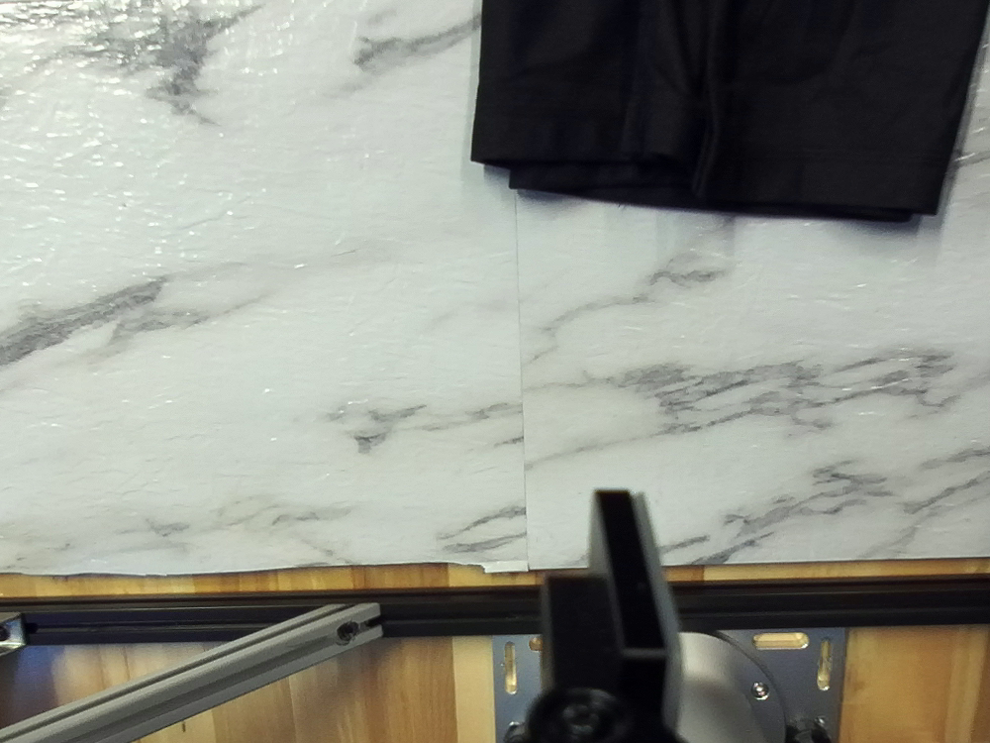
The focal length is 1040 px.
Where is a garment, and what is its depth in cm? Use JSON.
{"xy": [750, 92], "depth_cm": 45.1}
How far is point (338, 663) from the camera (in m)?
0.568
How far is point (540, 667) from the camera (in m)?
0.560
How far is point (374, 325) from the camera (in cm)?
50.0
